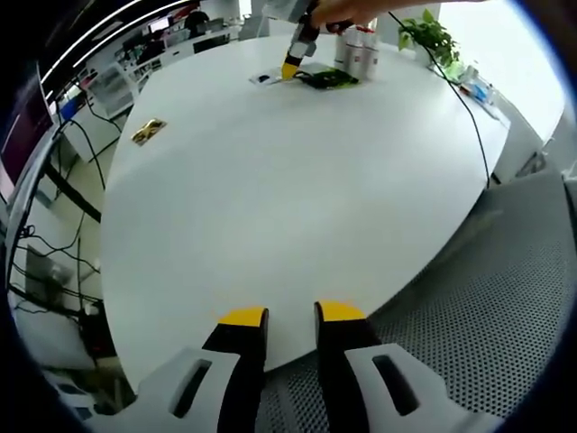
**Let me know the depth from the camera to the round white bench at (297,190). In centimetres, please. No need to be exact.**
18 cm

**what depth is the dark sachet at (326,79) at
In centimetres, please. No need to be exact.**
30 cm

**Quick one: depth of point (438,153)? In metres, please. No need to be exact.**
0.21 m

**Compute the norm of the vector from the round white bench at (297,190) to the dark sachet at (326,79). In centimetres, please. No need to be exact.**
28 cm

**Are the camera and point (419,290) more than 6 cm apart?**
yes

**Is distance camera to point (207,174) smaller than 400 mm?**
yes

